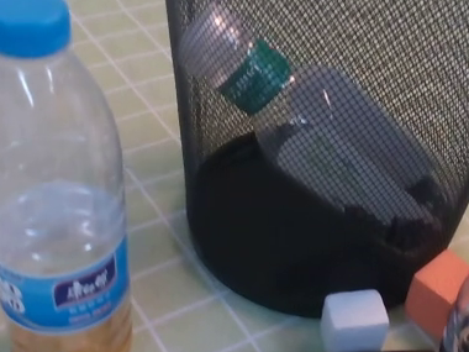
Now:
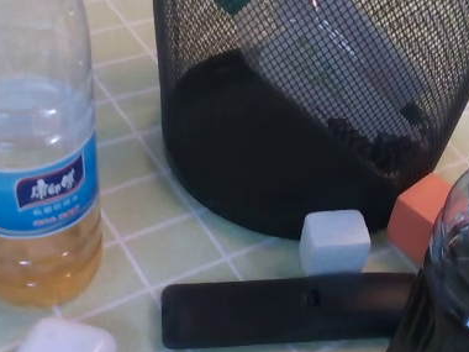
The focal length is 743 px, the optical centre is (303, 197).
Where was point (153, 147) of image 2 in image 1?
[179, 230]
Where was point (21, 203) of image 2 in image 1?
[58, 302]
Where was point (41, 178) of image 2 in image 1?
[76, 280]
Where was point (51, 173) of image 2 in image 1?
[86, 275]
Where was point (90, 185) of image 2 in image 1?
[122, 282]
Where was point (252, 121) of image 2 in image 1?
[272, 210]
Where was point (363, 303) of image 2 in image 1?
out of view
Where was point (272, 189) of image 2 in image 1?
[292, 272]
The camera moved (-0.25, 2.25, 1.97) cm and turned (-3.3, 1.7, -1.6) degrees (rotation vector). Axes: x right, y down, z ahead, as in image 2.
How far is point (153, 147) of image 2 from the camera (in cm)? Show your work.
In image 1: (179, 230)
Lens distortion: small
Corrected for the turn = (179, 230) rotated by (3.3, -1.7, 1.6) degrees = (156, 183)
Parallax in y = 183 - 147 = 36 px
Pixels from centre = 183 - 197 = -14 px
Depth = (focal length × move down - pixels from centre × move ahead) / parallax = (743 × 2.25 - (-14) × 1.97) / 36 = (1671.75 - (-27.58)) / 36 = 1699.33 / 36 = 47.2 cm
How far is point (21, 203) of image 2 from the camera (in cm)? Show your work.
In image 1: (58, 302)
Lens distortion: small
Corrected for the turn = (58, 302) rotated by (3.3, -1.7, 1.6) degrees = (33, 252)
Parallax in y = 252 - 203 = 49 px
Pixels from centre = 252 - 197 = 55 px
Depth = (focal length × move down - pixels from centre × move ahead) / parallax = (743 × 2.25 - 55 × 1.97) / 49 = (1671.75 - 108.35) / 49 = 1563.4 / 49 = 31.9 cm
